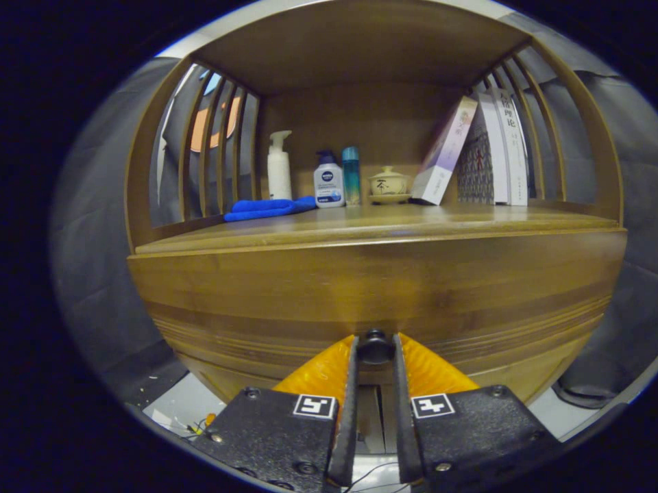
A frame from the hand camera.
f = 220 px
Prompt: How much greater is the camera distance to the blue cloth at (267,208) than to the countertop at (370,229)?
A) 22.5 cm
B) 13.6 cm
Response: A)

Prompt: How much distance separates the camera from the small dark round knob at (375,345)?
A) 1.4 cm
B) 2.9 cm
C) 5.8 cm
D) 11.8 cm
Response: D)

Prompt: Quick one: depth of the spot at (506,181)?
A) 8.0 cm
B) 24.3 cm
C) 14.0 cm
Response: B)

Prompt: Checking: how far is the lidded tea cup at (388,183) from my camera right now?
A) 53.5 cm
B) 36.7 cm
Response: B)

